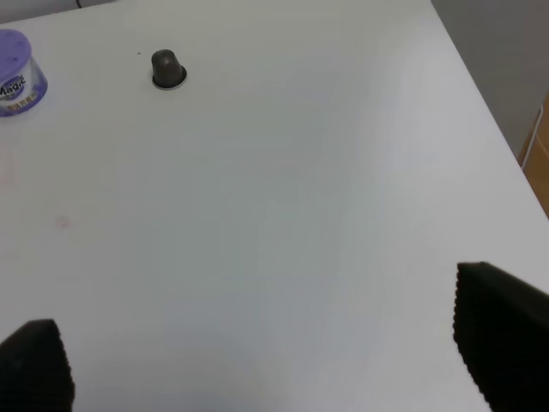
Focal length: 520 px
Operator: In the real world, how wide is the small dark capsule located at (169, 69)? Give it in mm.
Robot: 36 mm
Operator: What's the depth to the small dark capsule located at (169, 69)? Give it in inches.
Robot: 21.3 in
